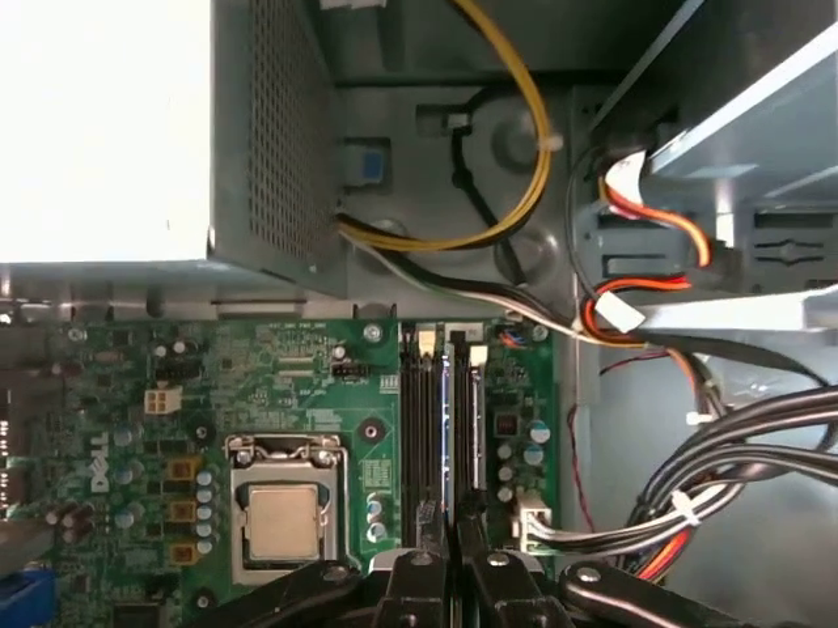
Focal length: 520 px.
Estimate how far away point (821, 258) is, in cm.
23.1
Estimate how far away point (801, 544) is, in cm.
24.6
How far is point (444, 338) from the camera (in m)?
0.223
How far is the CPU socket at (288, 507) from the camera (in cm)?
22.4
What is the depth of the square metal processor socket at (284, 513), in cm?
22.5
